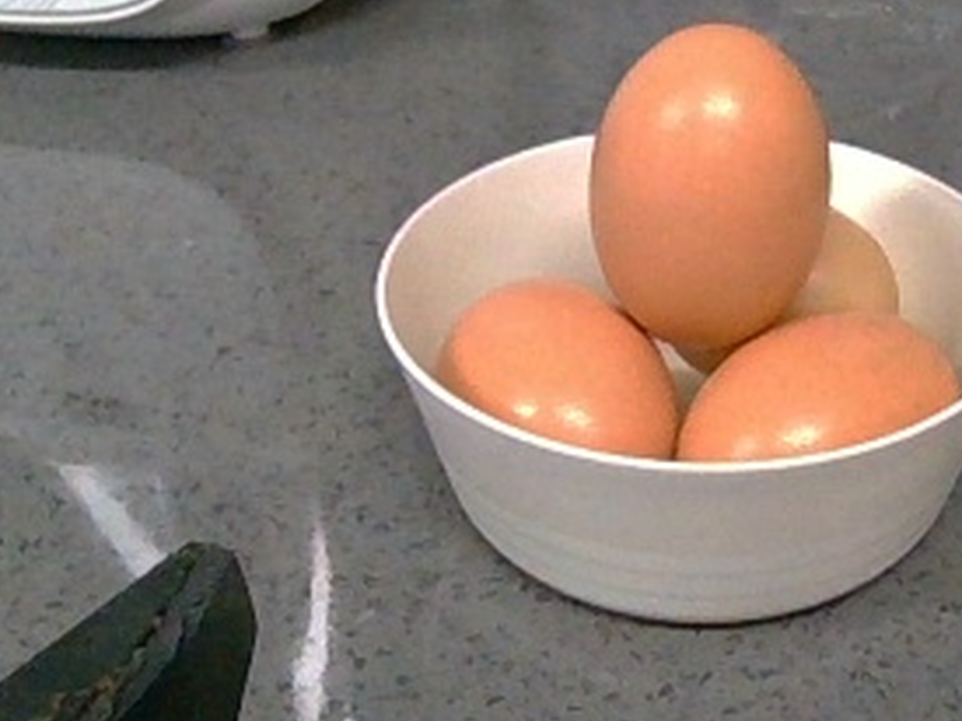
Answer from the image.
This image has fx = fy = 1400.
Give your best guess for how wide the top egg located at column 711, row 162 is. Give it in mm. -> Maybe 41 millimeters.
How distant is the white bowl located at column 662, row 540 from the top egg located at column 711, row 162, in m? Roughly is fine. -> Around 0.06 meters.
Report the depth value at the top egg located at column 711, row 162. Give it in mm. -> It's about 232 millimeters away.
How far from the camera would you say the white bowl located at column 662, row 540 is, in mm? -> Its depth is about 218 millimeters.
